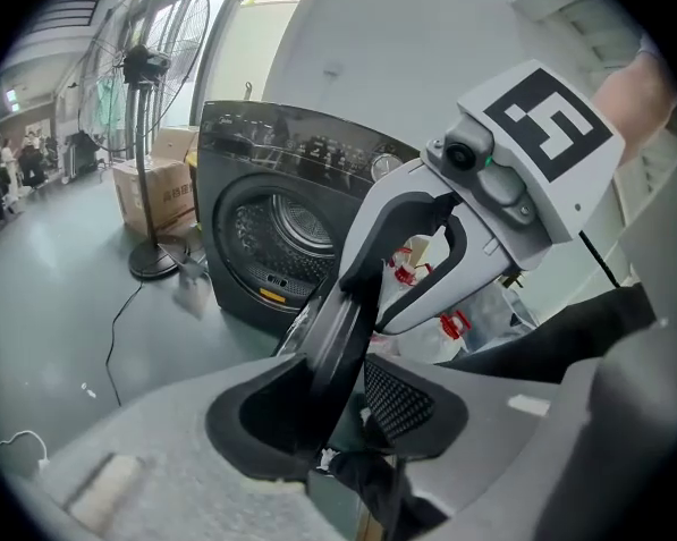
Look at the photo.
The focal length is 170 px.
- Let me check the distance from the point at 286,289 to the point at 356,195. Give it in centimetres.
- 40 cm.
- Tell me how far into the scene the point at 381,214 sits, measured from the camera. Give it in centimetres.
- 12 cm.
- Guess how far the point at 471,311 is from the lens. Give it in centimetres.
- 105 cm.
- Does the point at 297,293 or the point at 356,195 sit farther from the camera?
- The point at 297,293.
